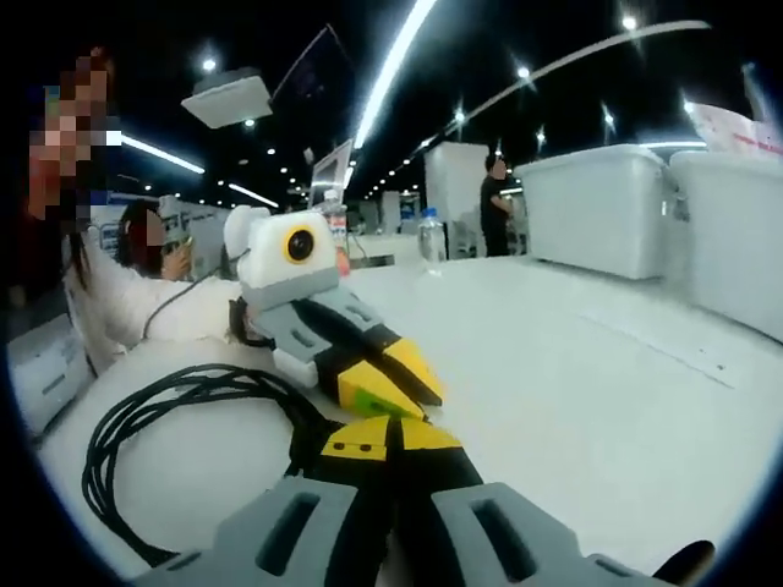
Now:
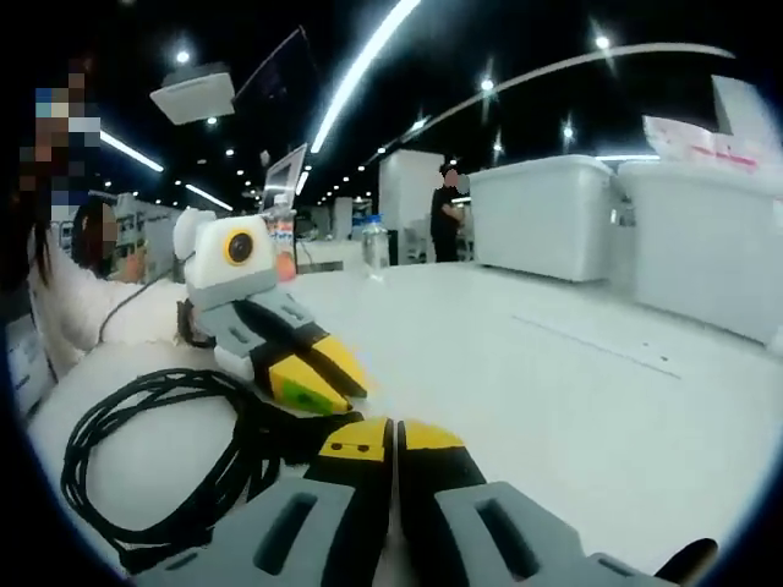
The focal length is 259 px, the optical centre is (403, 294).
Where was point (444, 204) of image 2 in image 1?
[493, 196]
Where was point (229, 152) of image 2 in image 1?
[270, 151]
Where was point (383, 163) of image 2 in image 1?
[428, 156]
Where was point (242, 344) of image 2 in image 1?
[306, 348]
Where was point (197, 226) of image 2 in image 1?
[251, 224]
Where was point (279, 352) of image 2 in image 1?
[347, 357]
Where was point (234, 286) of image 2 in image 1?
[294, 285]
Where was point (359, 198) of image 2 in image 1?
[406, 192]
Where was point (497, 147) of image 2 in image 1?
[540, 136]
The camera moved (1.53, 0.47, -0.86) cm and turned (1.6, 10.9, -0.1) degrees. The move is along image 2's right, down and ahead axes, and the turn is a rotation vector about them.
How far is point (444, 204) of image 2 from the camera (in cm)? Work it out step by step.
In image 1: (493, 196)
Lens distortion: too large to triangulate
Depth: about 304.1 cm
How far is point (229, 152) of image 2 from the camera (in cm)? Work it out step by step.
In image 1: (270, 151)
Lens distortion: too large to triangulate
Depth: about 337.4 cm
